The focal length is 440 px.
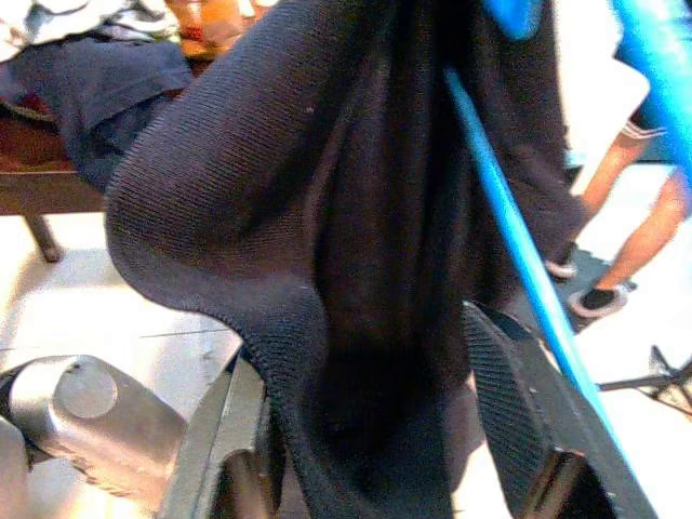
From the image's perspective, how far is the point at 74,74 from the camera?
514mm

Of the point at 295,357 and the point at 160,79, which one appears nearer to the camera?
the point at 295,357

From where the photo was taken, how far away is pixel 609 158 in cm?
103.8

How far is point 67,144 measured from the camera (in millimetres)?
521

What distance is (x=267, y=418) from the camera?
0.231 feet

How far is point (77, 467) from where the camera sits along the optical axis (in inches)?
16.70

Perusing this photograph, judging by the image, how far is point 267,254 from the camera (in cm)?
10.6

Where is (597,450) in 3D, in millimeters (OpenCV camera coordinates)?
(39, 30, 66)

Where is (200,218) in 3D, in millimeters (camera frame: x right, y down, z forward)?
(-29, -7, 86)

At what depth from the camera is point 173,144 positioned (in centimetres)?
8.2

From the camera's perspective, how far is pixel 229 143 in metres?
0.086

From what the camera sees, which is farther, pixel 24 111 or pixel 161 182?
pixel 24 111

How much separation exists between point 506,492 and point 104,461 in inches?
17.78

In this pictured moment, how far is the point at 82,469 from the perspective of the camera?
42.7 cm

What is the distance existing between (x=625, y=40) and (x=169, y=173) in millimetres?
84

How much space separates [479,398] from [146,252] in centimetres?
7.3

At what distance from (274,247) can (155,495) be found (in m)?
0.485

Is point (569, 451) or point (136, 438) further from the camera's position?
point (136, 438)

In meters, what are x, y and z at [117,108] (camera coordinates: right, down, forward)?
(-0.284, -0.180, 0.534)
